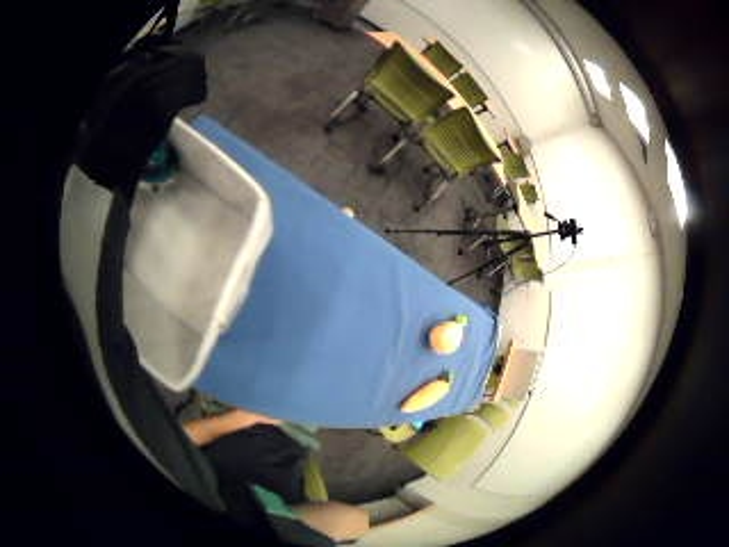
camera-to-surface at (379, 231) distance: 1.3 m
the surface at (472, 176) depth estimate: 2.3 m
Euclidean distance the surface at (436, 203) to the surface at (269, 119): 1.7 m
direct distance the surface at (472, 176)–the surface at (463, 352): 2.8 m
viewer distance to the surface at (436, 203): 1.7 m
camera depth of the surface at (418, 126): 0.9 m
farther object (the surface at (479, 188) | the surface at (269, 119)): the surface at (479, 188)
